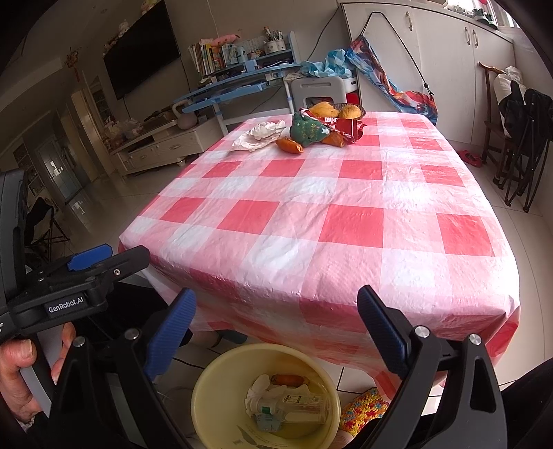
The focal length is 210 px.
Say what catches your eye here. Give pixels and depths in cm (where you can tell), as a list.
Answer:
- clear plastic bottle (297, 406)
- orange scrap (289, 380): 40.1 cm
- dark bowl (359, 110): 37.3 cm

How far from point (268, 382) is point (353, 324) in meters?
0.367

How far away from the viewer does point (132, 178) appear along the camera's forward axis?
2070 mm

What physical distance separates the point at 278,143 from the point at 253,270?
0.252m

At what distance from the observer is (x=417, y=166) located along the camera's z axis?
22.7cm

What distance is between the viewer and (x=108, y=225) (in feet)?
4.564

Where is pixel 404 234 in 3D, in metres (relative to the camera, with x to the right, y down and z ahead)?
(0.110, 0.002, 0.159)

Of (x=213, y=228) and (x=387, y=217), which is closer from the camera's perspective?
(x=387, y=217)

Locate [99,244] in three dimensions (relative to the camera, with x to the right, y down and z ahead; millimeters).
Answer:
(-1367, 93, 1213)

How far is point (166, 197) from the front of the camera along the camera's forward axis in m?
0.319

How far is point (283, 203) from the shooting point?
0.233m

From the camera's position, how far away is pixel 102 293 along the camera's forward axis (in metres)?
0.084

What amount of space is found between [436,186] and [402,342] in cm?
21.1

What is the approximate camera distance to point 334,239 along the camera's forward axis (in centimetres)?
17.6

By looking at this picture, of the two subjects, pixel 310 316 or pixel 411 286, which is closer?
pixel 411 286

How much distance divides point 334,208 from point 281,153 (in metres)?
0.178

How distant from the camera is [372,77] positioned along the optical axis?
2.785 feet

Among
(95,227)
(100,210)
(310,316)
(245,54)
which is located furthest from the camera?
(100,210)
